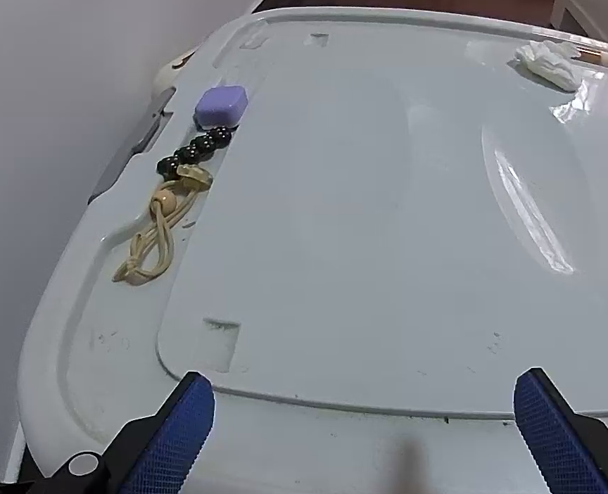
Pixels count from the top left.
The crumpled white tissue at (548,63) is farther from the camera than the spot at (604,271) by 0.101 meters.
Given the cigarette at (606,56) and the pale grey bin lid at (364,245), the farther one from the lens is the cigarette.
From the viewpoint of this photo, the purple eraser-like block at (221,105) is 0.276 meters away.
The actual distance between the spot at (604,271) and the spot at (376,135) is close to 0.160 meters.
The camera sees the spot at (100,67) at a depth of 0.553 meters.
